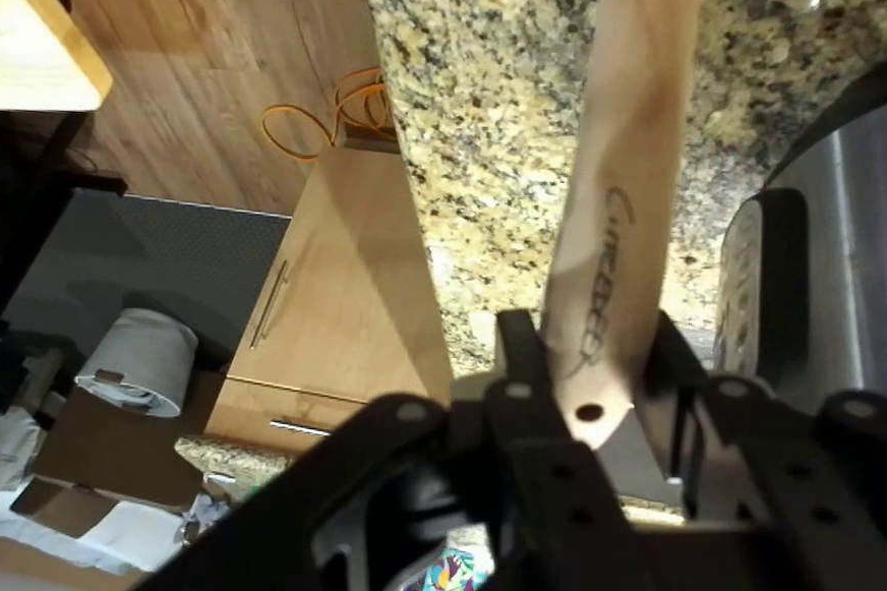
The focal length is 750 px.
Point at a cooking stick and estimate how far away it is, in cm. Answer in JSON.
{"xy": [609, 252], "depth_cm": 14.3}
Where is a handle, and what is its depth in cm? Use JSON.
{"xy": [257, 337], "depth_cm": 150.0}
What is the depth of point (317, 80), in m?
1.72
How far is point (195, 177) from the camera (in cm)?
221.4
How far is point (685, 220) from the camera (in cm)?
46.5
